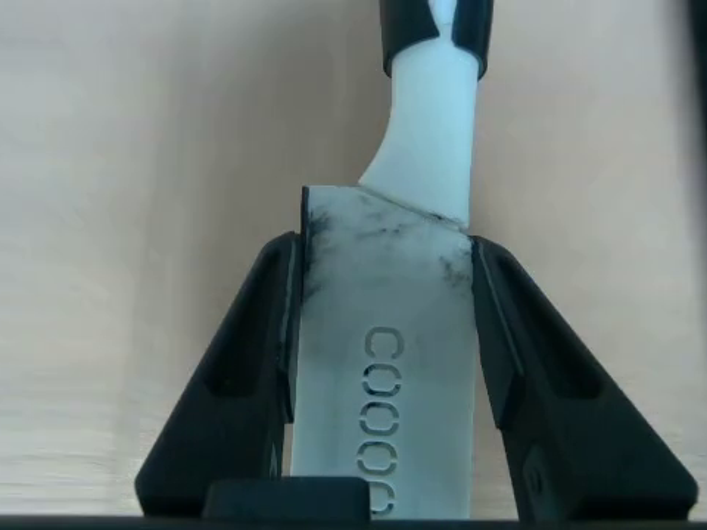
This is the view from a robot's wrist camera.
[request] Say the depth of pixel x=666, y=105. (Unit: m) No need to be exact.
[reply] 0.23
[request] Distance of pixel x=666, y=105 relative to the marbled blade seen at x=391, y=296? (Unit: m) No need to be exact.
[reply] 0.20
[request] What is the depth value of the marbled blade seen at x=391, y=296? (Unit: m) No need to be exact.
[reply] 0.13
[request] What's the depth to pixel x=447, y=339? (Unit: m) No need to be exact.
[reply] 0.13
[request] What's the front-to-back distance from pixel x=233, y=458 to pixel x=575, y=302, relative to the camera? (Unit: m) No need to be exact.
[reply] 0.13
